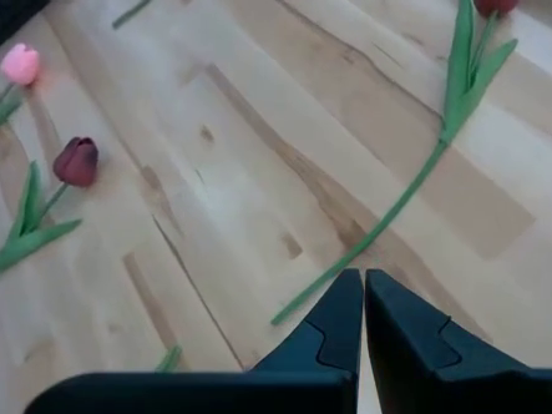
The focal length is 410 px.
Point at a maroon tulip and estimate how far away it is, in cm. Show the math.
Position in the image: (77, 160)
Edges: (75, 137), (75, 185)
Size in pixels = 185 - 137 = 48 px
Actual size ~ 4.4 cm
Distance from the camera = focal length * actual size / size in pixels = 410 * 4.4 / 48 = 37.6 cm
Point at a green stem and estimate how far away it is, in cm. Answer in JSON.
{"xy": [429, 166], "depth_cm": 29.4}
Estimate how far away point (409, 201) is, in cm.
29.0
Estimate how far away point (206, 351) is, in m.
0.301
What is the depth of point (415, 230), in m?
0.282
